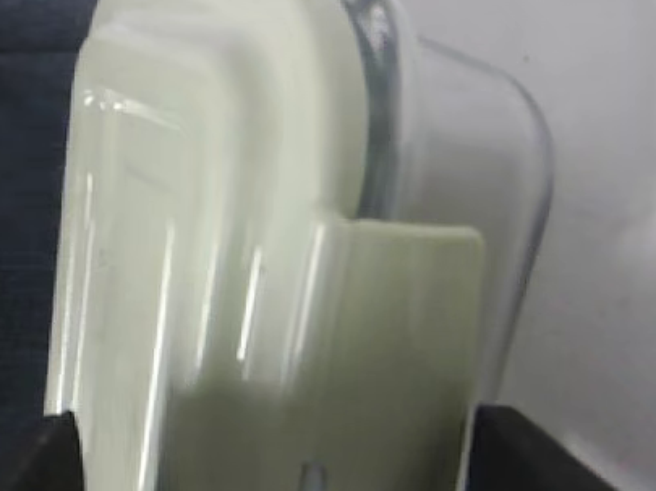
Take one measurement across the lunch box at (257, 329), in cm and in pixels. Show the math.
Actual span: about 9.6 cm
Edges: (53, 312), (504, 350)
Apparent span = sqrt((504 - 53)^2 + (350 - 312)^2) = 453 px
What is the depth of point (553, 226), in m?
0.14
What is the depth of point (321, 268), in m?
0.10
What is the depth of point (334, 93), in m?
0.10
